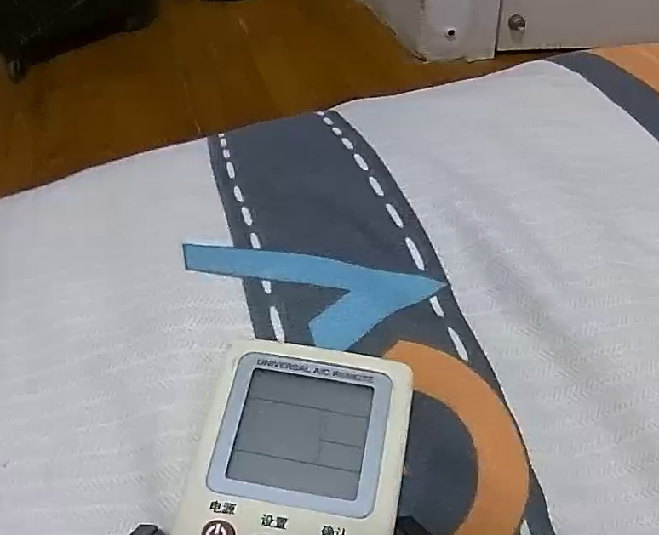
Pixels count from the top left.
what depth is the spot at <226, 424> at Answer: Measured from the camera, the spot at <226, 424> is 5.2in away.
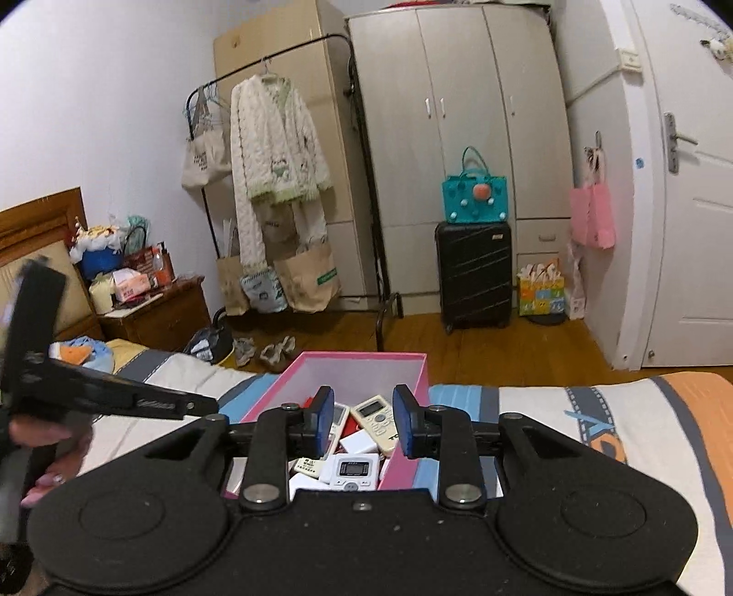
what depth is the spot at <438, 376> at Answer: Measured from the camera, the spot at <438, 376> is 55.4in away.
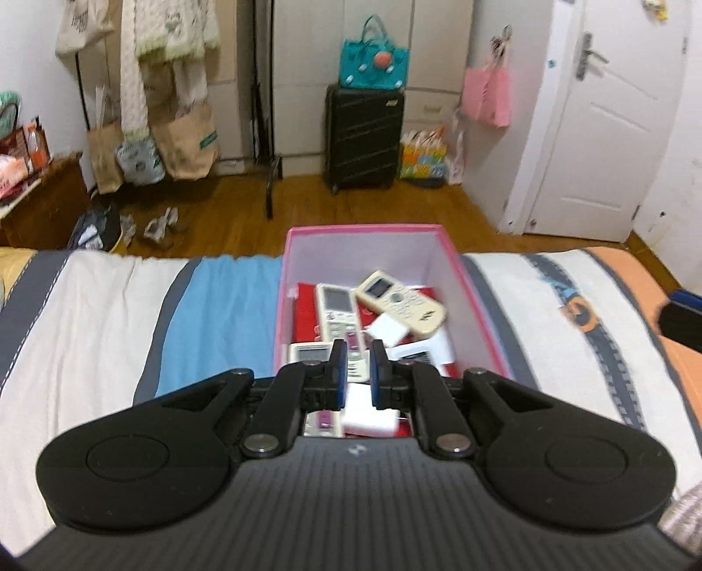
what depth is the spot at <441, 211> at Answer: Measured from the camera, the spot at <441, 211> is 64.1in away.
